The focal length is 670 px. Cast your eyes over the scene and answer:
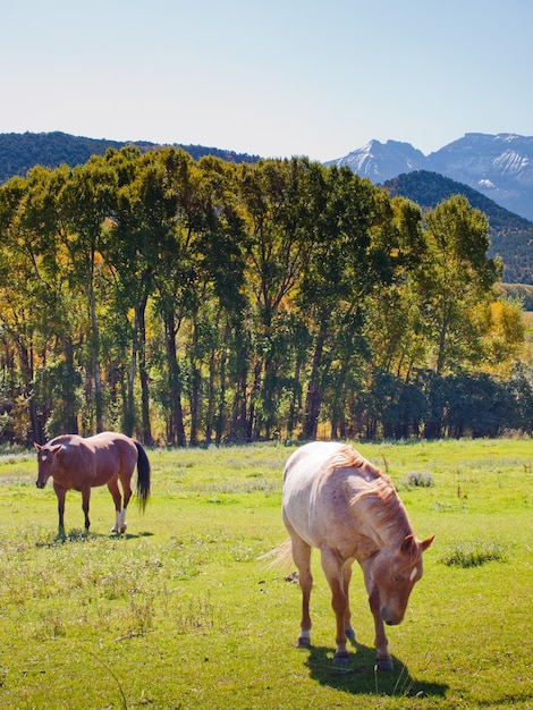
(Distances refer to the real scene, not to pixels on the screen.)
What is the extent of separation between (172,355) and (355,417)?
1632cm

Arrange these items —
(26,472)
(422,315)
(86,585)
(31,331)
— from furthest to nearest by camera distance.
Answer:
(422,315), (31,331), (26,472), (86,585)

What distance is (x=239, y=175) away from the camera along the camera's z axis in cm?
4856

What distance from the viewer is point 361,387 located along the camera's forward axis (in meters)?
53.2

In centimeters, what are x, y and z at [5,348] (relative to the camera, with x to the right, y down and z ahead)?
(-2100, -50, 5412)

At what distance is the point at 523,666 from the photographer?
26.9 ft

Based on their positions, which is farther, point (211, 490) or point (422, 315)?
point (422, 315)

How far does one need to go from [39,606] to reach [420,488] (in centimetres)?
1715

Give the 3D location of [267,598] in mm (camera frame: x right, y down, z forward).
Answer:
(10, 4118, 11406)

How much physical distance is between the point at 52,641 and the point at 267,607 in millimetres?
3340

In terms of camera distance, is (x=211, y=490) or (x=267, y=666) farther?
(x=211, y=490)

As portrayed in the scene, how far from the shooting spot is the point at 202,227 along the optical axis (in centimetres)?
4791

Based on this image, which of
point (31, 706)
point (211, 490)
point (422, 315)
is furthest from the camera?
point (422, 315)

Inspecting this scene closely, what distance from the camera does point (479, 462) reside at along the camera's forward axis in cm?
3281

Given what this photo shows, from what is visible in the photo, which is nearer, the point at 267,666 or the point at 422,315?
the point at 267,666

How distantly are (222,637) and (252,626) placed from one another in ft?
2.13

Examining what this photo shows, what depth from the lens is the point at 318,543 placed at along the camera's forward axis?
891 cm

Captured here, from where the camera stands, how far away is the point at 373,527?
813cm

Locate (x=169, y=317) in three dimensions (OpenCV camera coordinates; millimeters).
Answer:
(-7006, -2745, 48688)

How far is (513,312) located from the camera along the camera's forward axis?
63062 mm

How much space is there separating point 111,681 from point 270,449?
107ft

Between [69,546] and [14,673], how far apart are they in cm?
708

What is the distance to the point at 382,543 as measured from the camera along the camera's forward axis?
802 centimetres
